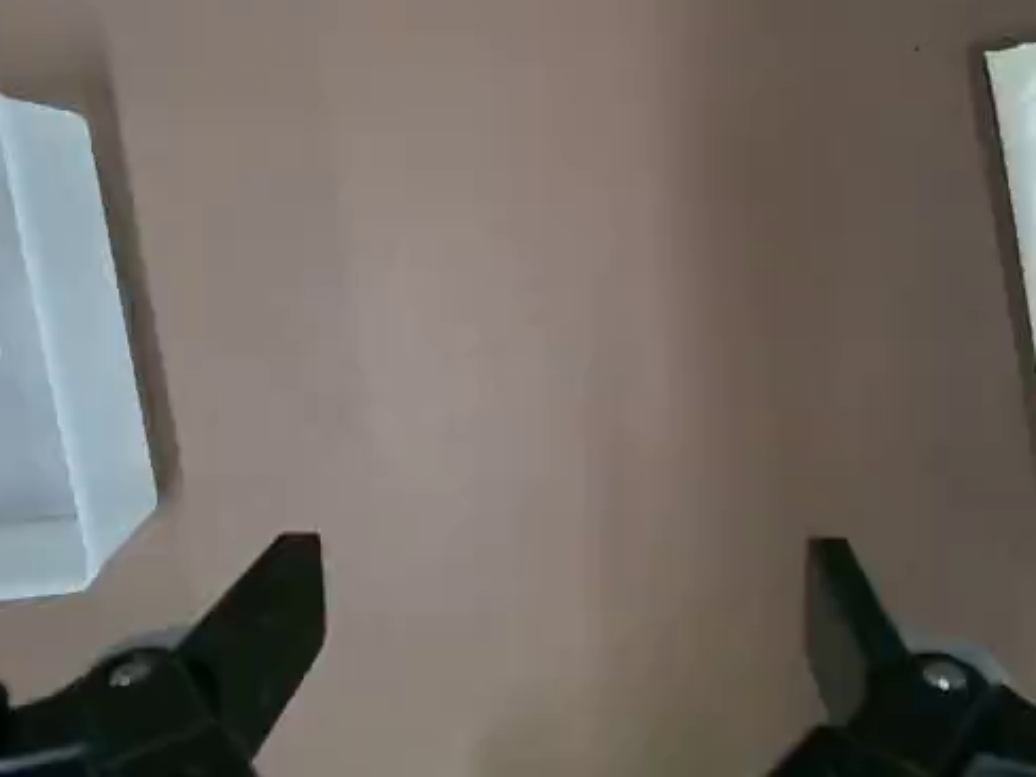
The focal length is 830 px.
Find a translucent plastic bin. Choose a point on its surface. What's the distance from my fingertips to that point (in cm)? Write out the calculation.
Where the fingertips would meet: at (569, 550), depth ≈ 15.6 cm
Translucent plastic bin: at (41, 463), depth ≈ 61.7 cm
Forward = object depth - fingertip depth = 61.7 - 15.6 = 46.1 cm
Right of the fingertips ≈ -42.4 cm
Down from the fingertips ≈ 8.6 cm
Total distance = sqrt(forward^2 + right^2 + down^2) = sqrt(46.1^2 + (-42.4)^2 + 8.6^2) = 63.2 cm
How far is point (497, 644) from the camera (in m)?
0.65
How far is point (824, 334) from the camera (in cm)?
62.4
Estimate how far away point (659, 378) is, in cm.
62.5
